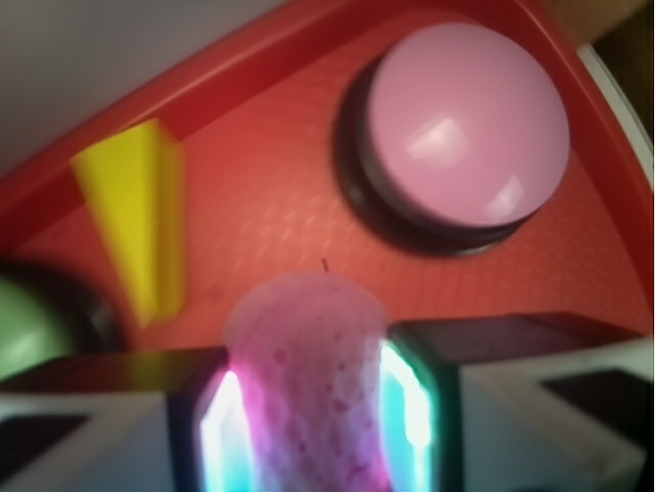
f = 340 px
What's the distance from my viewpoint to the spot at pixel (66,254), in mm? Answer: The camera sees the spot at pixel (66,254) at a depth of 130 mm.
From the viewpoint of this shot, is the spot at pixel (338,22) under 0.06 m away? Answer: No
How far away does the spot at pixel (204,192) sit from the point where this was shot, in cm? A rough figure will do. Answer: The spot at pixel (204,192) has a depth from the camera of 14 cm.
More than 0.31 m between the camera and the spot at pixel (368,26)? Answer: No
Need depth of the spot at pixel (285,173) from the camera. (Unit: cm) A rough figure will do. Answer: Along the camera's viewing axis, the spot at pixel (285,173) is 14 cm out.
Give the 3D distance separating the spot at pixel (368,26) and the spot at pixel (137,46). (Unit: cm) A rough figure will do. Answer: From the spot at pixel (368,26) to the spot at pixel (137,46) it is 10 cm.
